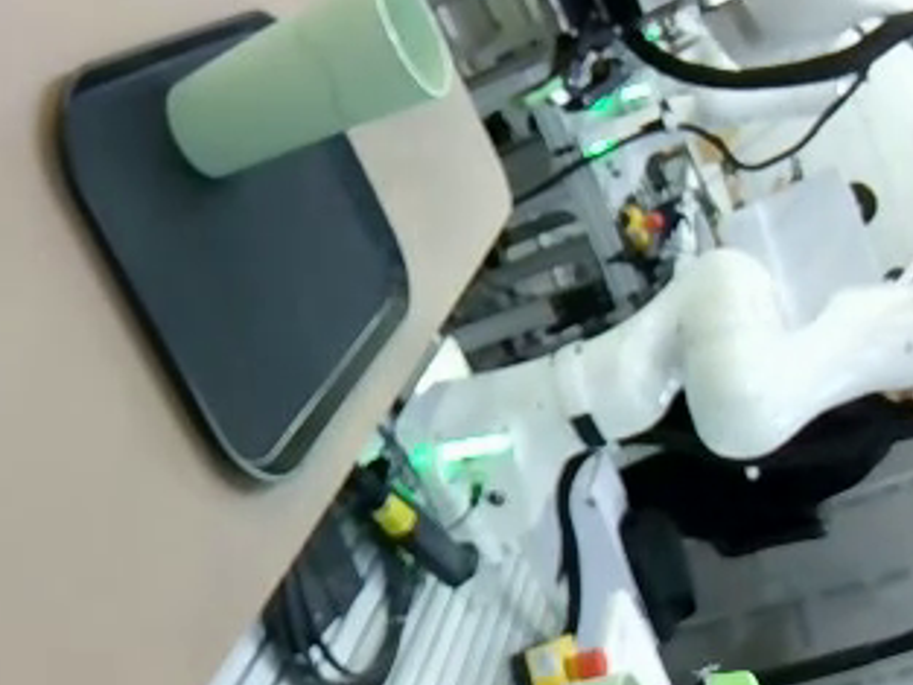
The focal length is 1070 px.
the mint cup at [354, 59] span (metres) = 0.175
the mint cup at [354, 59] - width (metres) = 0.071
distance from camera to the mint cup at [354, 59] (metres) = 0.570
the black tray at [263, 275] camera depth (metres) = 0.682
